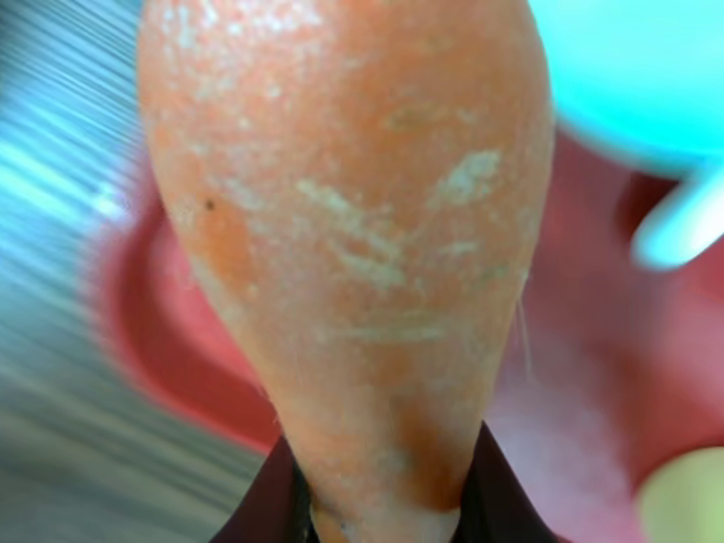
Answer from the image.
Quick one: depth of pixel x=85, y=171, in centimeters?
About 13.9 centimeters.
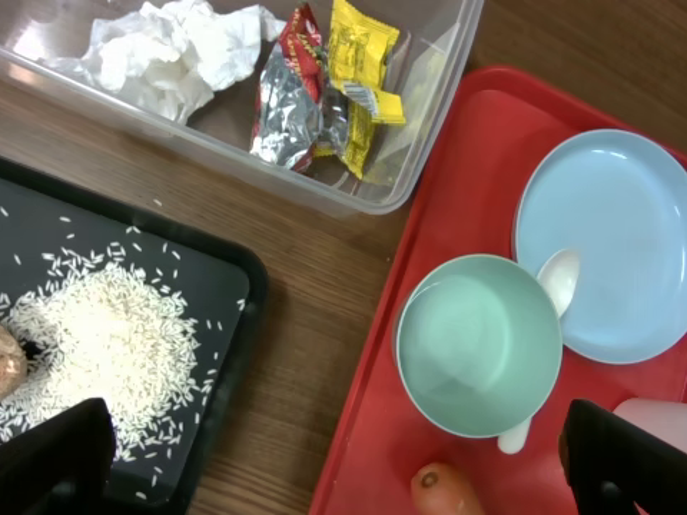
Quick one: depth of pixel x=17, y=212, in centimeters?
About 28.9 centimeters.
